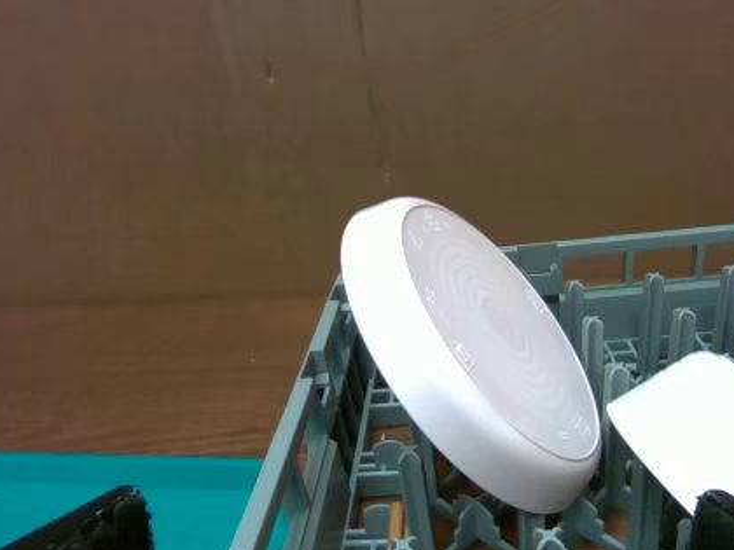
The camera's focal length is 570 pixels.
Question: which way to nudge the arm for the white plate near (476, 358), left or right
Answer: right

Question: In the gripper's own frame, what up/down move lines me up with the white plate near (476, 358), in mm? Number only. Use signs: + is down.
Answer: 46

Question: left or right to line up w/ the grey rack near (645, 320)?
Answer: right

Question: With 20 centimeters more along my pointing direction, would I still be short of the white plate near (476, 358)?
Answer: no

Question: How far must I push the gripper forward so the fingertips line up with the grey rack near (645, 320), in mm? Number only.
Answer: 306

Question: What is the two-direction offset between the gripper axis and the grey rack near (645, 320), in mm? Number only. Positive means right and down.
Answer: [165, 107]

